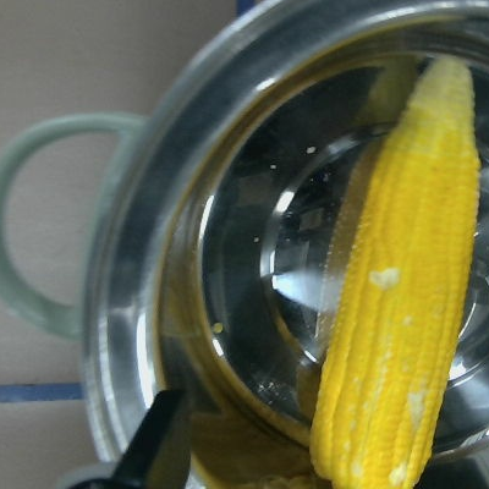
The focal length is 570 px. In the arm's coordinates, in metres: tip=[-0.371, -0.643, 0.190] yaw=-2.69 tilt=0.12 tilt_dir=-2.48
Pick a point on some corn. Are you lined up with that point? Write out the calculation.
Corn: pixel (384, 378)
Going straight down, the gripper lands at: (309, 292)
Offset right in the image ≈ 0.021 m
Offset up in the image ≈ -0.018 m
Image right, in the arm's axes = (cos(yaw), sin(yaw)) = (cos(-2.69), sin(-2.69)) = (-0.900, -0.436)
Image up, in the arm's axes = (-sin(yaw), cos(yaw)) = (0.436, -0.900)
Move = offset right × image right + offset up × image up = 0.021 × (-0.900, -0.436) + (-0.018) × (0.436, -0.900) = (-0.027, 0.007) m
Target = tip + move = (-0.371, -0.643) + (-0.027, 0.007) = (-0.398, -0.636) m
Distance to move = √((-0.027)² + 0.007²) = 0.028 m
Lined up (within 0.02 m)? 0.028 ≥ 0.02, so no
